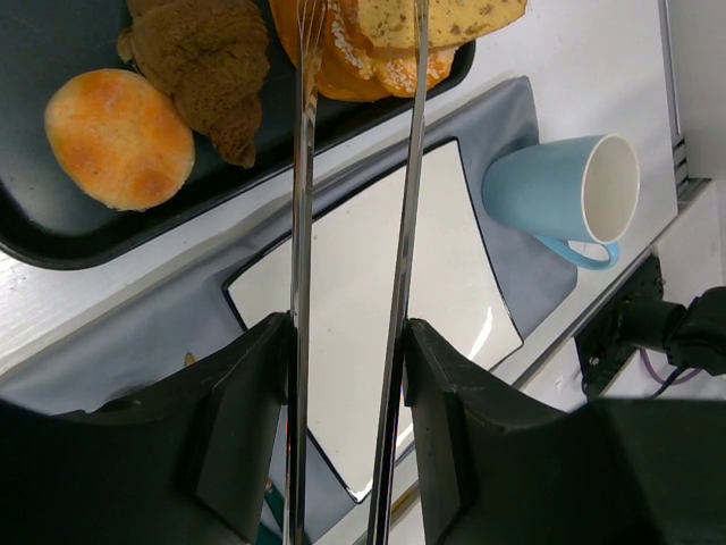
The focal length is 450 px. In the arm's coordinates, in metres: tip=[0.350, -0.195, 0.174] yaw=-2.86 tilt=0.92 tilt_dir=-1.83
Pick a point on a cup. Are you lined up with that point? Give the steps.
Cup: pixel (560, 192)
Going straight down, the gripper lands at: (224, 279)
Error right in the picture: about 0.229 m
Error up in the picture: about 0.055 m
Picture right, in the arm's axes = (cos(yaw), sin(yaw)) = (cos(-2.86), sin(-2.86)) = (-0.961, -0.278)
Picture up, in the arm's axes = (-sin(yaw), cos(yaw)) = (0.278, -0.961)
Move = error right * picture right + error up * picture up = 0.229 * (-0.961, -0.278) + 0.055 * (0.278, -0.961) = (-0.205, -0.117) m
Target = tip + move = (0.350, -0.195) + (-0.205, -0.117) = (0.145, -0.312) m
Length of the move = sqrt((-0.205)^2 + (-0.117)^2) = 0.236 m
Lined up (within 0.02 m)? 0.236 >= 0.02, so no
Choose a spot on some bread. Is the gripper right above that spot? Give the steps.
Bread: pixel (119, 139)
Going straight down, the gripper lands at: (224, 279)
Error right in the picture: about -0.053 m
Error up in the picture: about 0.073 m
Picture right, in the arm's axes = (cos(yaw), sin(yaw)) = (cos(-2.86), sin(-2.86)) = (-0.961, -0.278)
Picture up, in the arm's axes = (-sin(yaw), cos(yaw)) = (0.278, -0.961)
Move = error right * picture right + error up * picture up = -0.053 * (-0.961, -0.278) + 0.073 * (0.278, -0.961) = (0.071, -0.055) m
Target = tip + move = (0.350, -0.195) + (0.071, -0.055) = (0.421, -0.250) m
Length of the move = sqrt(0.071^2 + (-0.055)^2) = 0.090 m
Lined up (within 0.02 m)? 0.090 >= 0.02, so no
